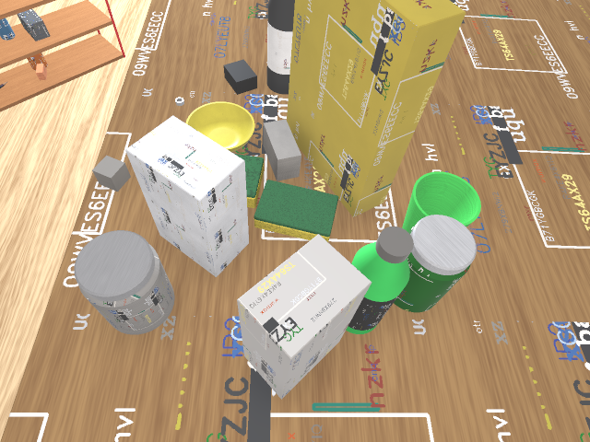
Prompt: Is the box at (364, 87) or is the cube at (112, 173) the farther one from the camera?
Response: The cube

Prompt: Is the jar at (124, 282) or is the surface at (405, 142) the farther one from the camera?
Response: The surface at (405, 142)

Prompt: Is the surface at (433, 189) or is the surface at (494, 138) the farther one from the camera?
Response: The surface at (494, 138)

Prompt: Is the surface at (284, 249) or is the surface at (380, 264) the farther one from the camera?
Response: The surface at (284, 249)

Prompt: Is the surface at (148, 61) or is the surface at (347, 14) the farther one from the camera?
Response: The surface at (148, 61)

